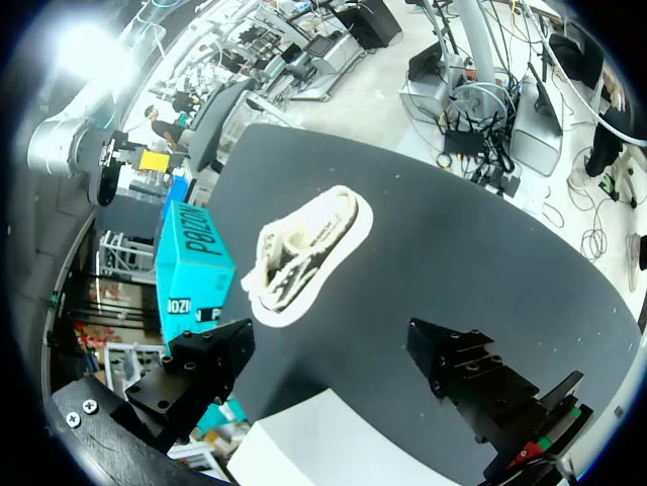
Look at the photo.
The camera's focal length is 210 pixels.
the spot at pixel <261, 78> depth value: 92 in.
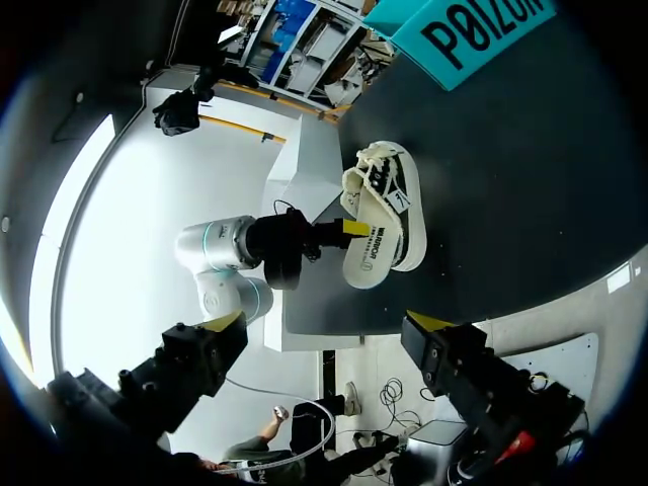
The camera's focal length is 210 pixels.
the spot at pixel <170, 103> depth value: 38 in.
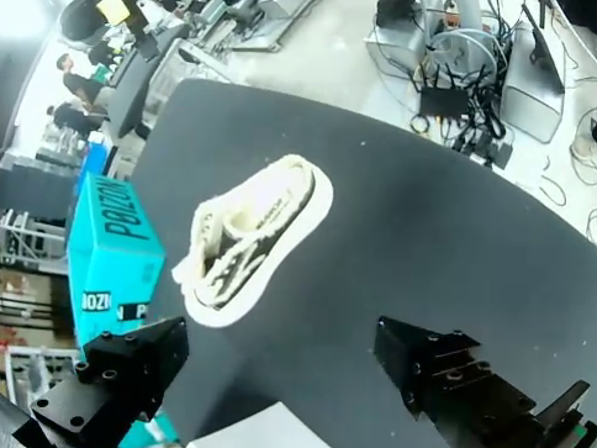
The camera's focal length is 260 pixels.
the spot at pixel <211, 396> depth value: 14 in.
